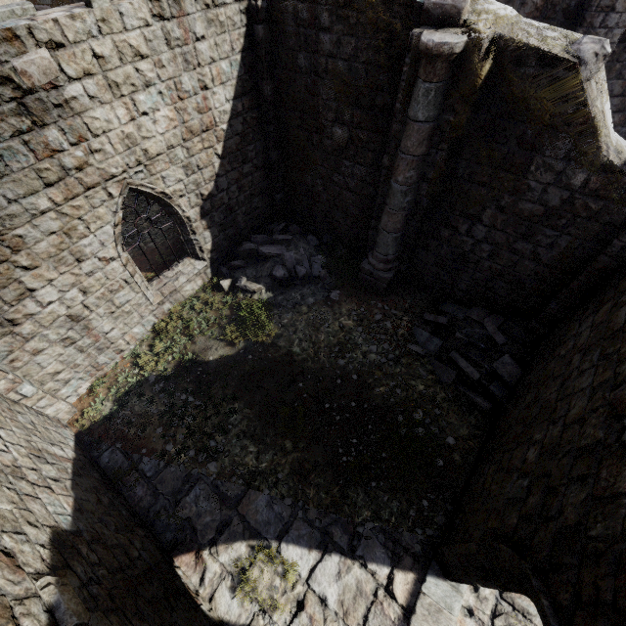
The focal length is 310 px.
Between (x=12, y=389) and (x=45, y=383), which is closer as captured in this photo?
(x=12, y=389)

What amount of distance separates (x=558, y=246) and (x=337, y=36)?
6.42m

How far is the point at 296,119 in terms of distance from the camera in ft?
27.7

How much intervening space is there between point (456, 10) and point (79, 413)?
11.7 m

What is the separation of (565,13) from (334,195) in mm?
8495

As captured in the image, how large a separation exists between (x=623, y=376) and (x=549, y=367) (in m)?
2.45

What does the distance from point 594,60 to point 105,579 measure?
10226mm

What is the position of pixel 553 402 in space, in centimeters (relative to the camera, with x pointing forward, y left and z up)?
(529, -406, -151)

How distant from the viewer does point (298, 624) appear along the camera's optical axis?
5648 mm

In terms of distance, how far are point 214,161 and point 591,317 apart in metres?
9.08

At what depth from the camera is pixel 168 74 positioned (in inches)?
246

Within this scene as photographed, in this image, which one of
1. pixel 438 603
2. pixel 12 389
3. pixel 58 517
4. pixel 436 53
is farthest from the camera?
pixel 12 389

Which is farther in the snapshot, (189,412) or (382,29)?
(189,412)

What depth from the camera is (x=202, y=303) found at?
981 centimetres

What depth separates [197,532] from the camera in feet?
21.4

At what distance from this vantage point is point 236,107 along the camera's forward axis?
310 inches

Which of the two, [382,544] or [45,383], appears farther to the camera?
[45,383]

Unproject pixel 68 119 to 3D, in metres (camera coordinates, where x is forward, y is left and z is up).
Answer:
(5.34, 4.16, 3.30)

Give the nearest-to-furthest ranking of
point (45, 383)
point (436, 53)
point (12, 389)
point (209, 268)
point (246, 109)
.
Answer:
point (436, 53) → point (12, 389) → point (45, 383) → point (246, 109) → point (209, 268)

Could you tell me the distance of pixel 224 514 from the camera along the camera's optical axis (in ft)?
22.0

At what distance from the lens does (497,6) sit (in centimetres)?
539

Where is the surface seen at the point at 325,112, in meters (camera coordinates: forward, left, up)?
(7.85, -0.31, 5.02)

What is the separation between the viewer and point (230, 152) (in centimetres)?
847
